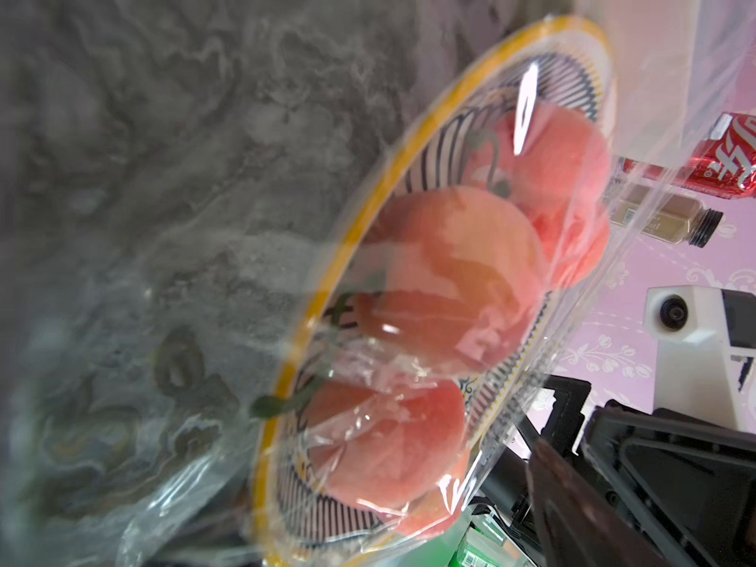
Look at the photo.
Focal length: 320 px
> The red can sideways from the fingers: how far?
28.4cm right
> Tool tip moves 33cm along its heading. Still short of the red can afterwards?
No
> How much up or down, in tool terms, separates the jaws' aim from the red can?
5.0cm up
